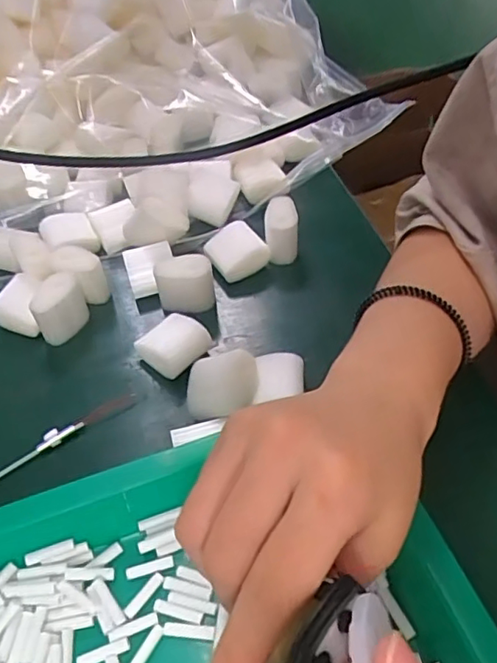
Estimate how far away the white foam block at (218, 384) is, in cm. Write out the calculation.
Edge pixels: (222, 352), (222, 418)
True size ≈ 3.7 cm
Size in pixels = 418 − 352 = 66 px
Focal length ≈ 570 px
Distance from the camera = focal length × true size ÷ size in pixels = 570 × 3.7 ÷ 66 = 32.0 cm
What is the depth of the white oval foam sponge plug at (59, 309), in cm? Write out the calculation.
Edge pixels: (46, 278), (74, 336)
True size ≈ 4.2 cm
Size in pixels = √((74 − 46)² + (336 − 278)²) = 64 px
Distance from the camera = focal length × true size ÷ size in pixels = 570 × 4.2 ÷ 64 = 37.4 cm
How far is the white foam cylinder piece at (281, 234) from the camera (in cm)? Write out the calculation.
Edge pixels: (281, 195), (281, 265)
True size ≈ 4.9 cm
Size in pixels = 265 − 195 = 70 px
Distance from the camera = focal length × true size ÷ size in pixels = 570 × 4.9 ÷ 70 = 39.9 cm
